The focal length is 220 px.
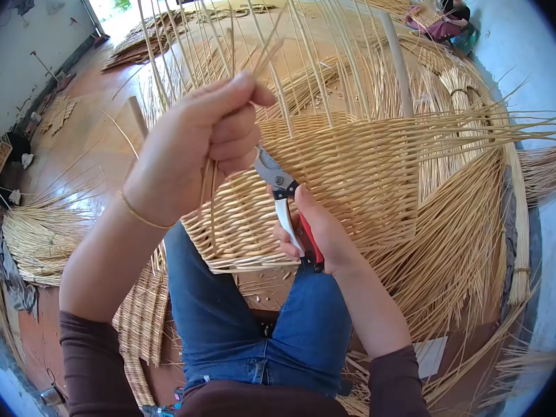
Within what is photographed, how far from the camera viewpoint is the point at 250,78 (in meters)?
0.137

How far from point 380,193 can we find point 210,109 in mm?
275

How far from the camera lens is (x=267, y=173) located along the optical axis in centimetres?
28.2

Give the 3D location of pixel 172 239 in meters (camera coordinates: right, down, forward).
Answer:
(-0.215, 0.064, 0.398)

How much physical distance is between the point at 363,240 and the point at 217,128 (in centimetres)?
29.9

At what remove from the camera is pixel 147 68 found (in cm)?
128.9

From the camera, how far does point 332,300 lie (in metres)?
0.390

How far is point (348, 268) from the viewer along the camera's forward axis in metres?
0.262

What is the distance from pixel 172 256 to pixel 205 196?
301mm

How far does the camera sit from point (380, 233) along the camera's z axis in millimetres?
338

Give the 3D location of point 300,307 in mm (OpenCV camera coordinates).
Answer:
(48, 206, 412)

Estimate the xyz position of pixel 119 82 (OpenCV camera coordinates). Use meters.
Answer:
(-1.314, -1.058, 1.196)

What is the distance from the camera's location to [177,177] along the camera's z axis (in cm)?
12.8

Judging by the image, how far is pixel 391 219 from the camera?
0.328m

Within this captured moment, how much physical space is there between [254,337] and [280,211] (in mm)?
315

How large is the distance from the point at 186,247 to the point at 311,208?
263 millimetres

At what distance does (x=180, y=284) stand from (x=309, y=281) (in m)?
0.264

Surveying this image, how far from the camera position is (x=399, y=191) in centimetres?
30.2
